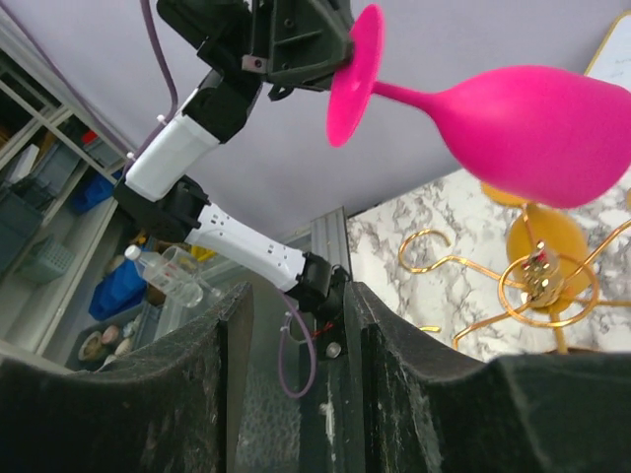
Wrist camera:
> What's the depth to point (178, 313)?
roughly 105.2 cm
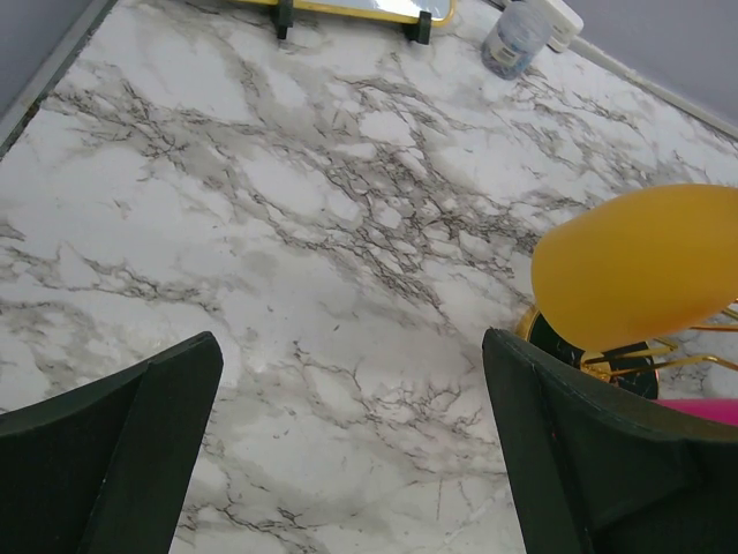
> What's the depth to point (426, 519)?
roughly 34.5 cm
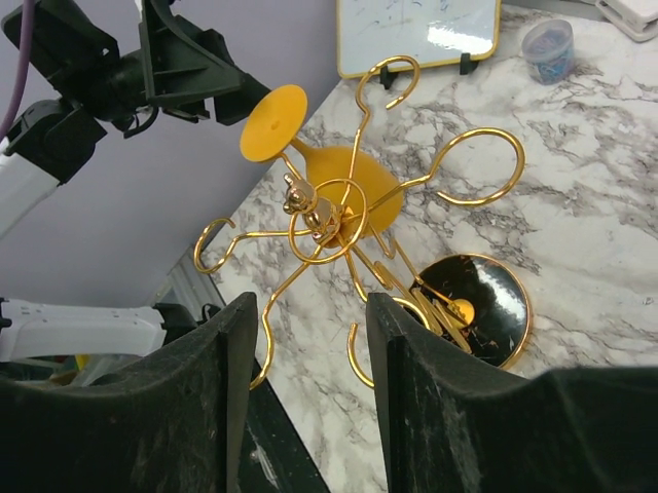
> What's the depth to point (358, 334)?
roughly 57.4 cm
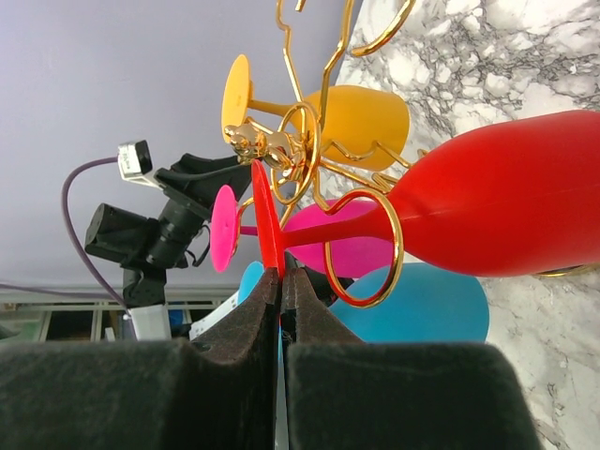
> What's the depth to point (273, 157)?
roughly 22.5 cm
